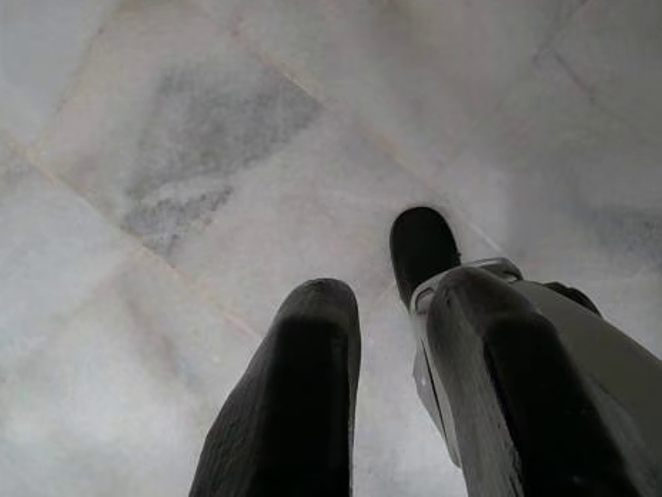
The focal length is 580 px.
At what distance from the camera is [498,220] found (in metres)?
0.630

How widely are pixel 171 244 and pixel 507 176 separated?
1.255 ft

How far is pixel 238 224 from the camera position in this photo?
2.172 feet

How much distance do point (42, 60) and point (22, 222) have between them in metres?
0.187

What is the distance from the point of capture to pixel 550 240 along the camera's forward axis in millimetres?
625

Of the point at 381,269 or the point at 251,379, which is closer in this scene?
the point at 251,379

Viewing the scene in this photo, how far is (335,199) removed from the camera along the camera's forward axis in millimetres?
647

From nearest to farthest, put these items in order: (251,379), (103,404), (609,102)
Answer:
(251,379) < (609,102) < (103,404)

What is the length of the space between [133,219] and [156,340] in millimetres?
143

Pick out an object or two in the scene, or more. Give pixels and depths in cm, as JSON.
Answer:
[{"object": "pale marble floor tiles", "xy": [106, 129], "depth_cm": 67.4}]

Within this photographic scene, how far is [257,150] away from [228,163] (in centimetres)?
3.6

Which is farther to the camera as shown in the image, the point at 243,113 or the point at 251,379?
the point at 243,113

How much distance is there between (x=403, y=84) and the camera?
0.632 meters

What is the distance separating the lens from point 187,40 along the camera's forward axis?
2.152ft

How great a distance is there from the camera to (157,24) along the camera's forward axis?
0.659 m

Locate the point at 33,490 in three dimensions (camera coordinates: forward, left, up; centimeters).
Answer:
(71.9, 36.4, -29.6)

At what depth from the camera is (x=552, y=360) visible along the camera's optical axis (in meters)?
0.067

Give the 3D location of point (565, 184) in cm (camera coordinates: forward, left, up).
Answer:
(62.0, -25.3, 6.8)
